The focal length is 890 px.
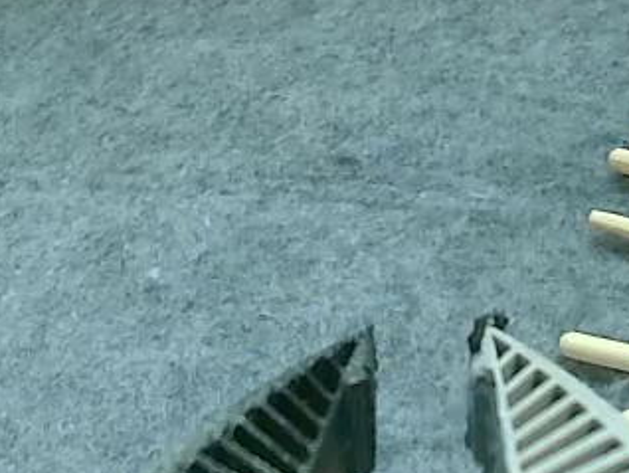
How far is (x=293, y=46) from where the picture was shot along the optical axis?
0.273m

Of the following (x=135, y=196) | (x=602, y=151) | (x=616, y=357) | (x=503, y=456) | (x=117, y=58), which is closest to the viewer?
(x=503, y=456)

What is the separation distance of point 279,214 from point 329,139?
0.085 ft

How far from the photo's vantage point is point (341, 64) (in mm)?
260

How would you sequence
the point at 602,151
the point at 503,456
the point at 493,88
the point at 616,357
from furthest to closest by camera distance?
the point at 493,88 > the point at 602,151 > the point at 616,357 > the point at 503,456

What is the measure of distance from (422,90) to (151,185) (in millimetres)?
84

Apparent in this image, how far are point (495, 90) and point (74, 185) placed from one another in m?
0.131

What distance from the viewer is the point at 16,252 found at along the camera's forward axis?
273 mm

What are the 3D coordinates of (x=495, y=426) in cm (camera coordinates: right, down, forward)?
(2.0, 2.1, 10.0)

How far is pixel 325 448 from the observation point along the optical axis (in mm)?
110

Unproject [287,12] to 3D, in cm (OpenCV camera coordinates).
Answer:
(-0.8, -7.0, 28.2)

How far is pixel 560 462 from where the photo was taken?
0.090m

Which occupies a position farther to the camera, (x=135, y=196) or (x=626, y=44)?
(x=135, y=196)

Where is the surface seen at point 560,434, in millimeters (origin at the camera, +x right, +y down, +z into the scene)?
(26, 21, 94)

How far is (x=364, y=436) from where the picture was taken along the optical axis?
12.4 cm

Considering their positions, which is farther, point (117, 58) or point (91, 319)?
point (117, 58)

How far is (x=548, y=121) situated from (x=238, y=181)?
0.287 feet

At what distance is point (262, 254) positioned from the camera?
23.6cm

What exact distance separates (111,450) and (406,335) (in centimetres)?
7.7

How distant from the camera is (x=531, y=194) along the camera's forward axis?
0.212m

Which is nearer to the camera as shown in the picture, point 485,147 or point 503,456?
point 503,456

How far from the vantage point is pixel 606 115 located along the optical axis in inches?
8.47

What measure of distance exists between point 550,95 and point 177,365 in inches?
4.60
